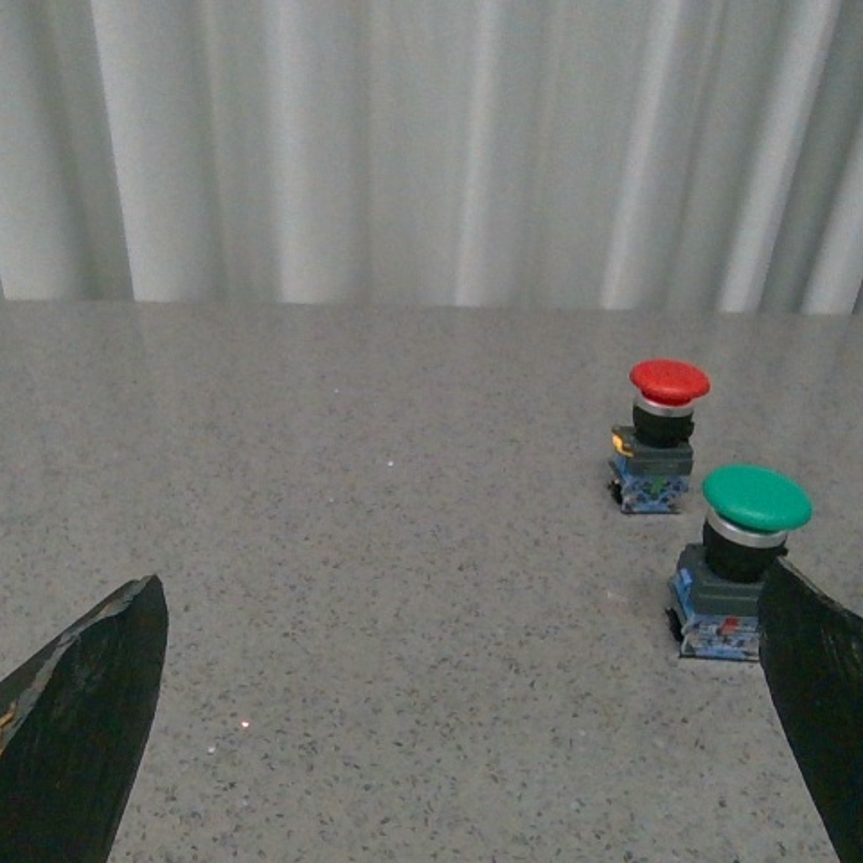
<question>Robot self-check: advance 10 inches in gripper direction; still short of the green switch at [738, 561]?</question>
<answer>no</answer>
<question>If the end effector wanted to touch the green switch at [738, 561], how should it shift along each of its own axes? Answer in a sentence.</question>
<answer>In the gripper's frame, the offset from the fingertips to the green switch at [738, 561] is 0.126 metres to the right, 0.106 metres down and 0.135 metres forward.</answer>
